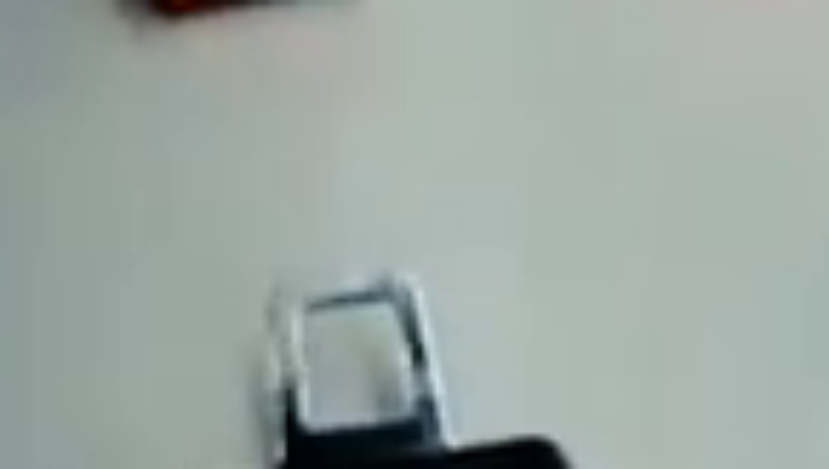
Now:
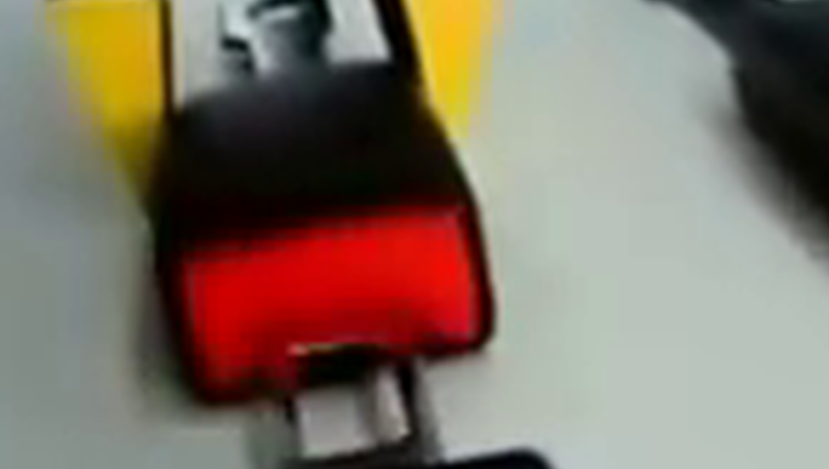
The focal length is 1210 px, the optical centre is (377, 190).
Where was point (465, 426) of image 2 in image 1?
[333, 25]
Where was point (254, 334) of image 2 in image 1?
out of view
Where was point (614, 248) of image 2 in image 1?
out of view
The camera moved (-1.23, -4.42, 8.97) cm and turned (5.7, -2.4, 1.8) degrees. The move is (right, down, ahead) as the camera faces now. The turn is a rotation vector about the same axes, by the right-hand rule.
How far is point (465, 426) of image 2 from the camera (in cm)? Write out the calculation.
Same point in image 1: (333, 25)
Lens distortion: small
Without the rotation = (333, 25) rotated by (-5.7, 2.4, -1.8) degrees = (381, 147)
Shift in y = 147 − 426 = -279 px
Pixels from centre = 147 − 190 = -43 px
Depth = (focal length × move down − pixels from centre × move ahead) / shift = (1210 × (-4.42) − (-43) × 8.97) / (-279) = (-5348.2 − (-385.71)) / (-279) = -4962.49 / (-279) = 17.8 cm
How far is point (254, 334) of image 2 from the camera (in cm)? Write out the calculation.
Same point in image 1: out of view, so can't triangulate
Depth by eye ≈ 18.0 cm
